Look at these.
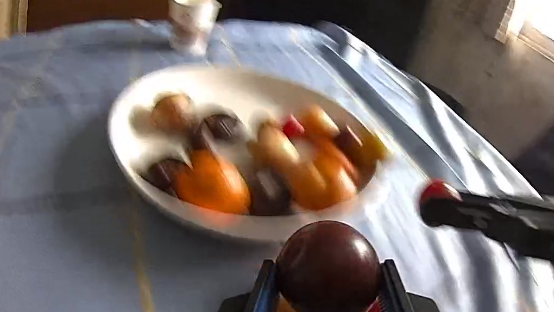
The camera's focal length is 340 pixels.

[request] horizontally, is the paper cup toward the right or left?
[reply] left
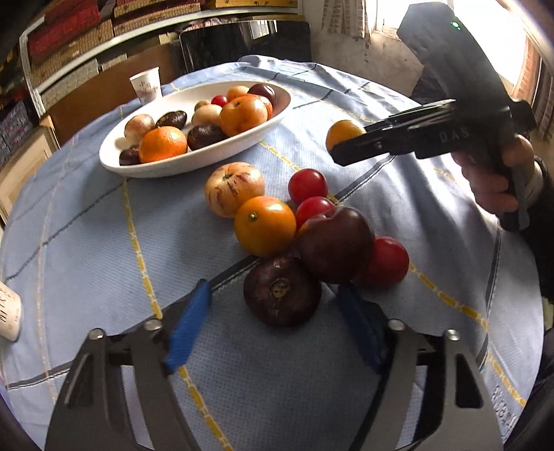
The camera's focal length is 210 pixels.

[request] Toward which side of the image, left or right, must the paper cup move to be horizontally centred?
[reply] right
